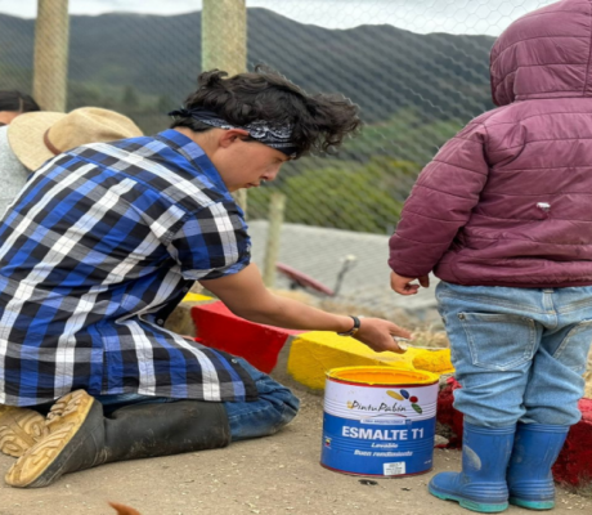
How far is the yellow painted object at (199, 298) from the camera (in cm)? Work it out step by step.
Endpoints: (183, 299), (213, 298)
Actual span ≈ 14.7 cm
Span in the image = sqrt((213 - 183)^2 + (299 - 298)^2) = 30 px
Focal length ≈ 910 px
Depth = focal length * actual span / span in the image = 910 * 14.7 / 30 = 445.9 cm
